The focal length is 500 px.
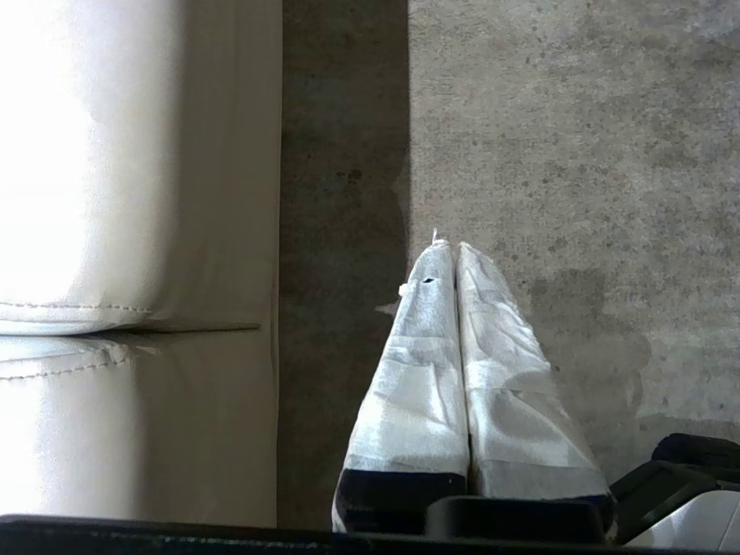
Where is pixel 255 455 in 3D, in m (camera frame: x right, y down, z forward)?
(-0.086, 0.135, 0.382)

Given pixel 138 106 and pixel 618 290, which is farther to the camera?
pixel 618 290

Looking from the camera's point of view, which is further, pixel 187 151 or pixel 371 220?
pixel 371 220

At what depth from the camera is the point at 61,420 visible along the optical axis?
0.197 m

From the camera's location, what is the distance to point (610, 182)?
0.607 metres

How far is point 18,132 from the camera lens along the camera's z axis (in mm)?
206

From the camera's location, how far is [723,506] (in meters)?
0.335

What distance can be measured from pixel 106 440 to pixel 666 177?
64.9 cm

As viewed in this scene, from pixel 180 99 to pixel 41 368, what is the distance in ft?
0.408

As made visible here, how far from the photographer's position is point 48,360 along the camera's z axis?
20.2 cm

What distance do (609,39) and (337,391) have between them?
0.562 m

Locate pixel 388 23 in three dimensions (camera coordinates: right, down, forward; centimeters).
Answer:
(2.5, -32.5, 64.4)

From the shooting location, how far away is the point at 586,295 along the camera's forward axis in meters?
0.597

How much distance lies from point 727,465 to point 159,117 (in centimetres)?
60.5

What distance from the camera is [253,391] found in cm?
38.3

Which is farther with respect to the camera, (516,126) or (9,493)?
(516,126)

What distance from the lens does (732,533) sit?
0.333 meters
